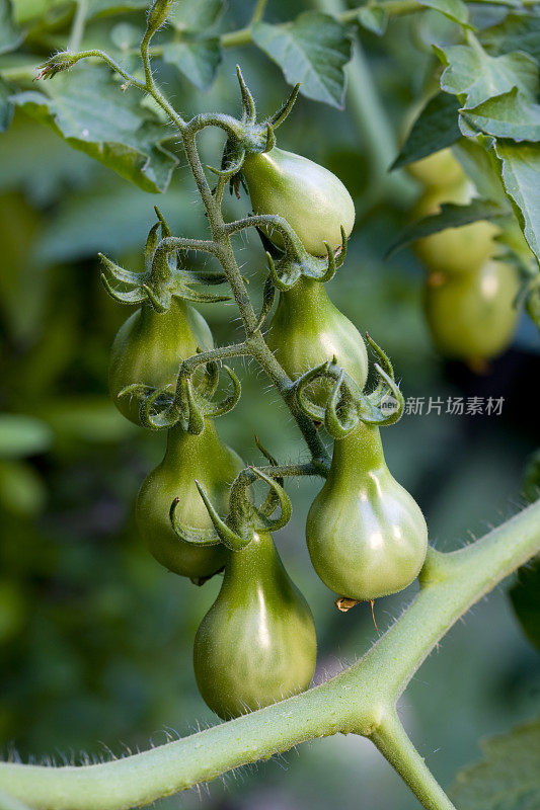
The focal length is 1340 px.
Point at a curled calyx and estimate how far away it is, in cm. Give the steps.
Location: (162, 272)
Endpoints: (101, 278), (221, 271)
Size in the image = √((221 − 101)² + (278 − 271)²) = 120 px
Physical size ≈ 2.7 cm
Depth = focal length × physical size / size in the image = 1340 × 2.7 / 120 = 30.2 cm
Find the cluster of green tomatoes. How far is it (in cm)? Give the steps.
Location: (344, 506)
Endpoints: (263, 705), (272, 150)
Size in the image = √((272 − 263)² + (705 − 150)²) = 555 px
Physical size ≈ 12.9 cm
Depth = focal length × physical size / size in the image = 1340 × 12.9 / 555 = 31.1 cm
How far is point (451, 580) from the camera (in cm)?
33.5
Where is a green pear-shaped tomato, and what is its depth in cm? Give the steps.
Location: (254, 635)
Endpoints: (242, 712), (268, 534)
Size in the image = √((268 − 242)² + (712 − 534)²) = 180 px
Physical size ≈ 4.2 cm
Depth = focal length × physical size / size in the image = 1340 × 4.2 / 180 = 31.3 cm
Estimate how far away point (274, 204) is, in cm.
30.4
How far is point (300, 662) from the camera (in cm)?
31.6
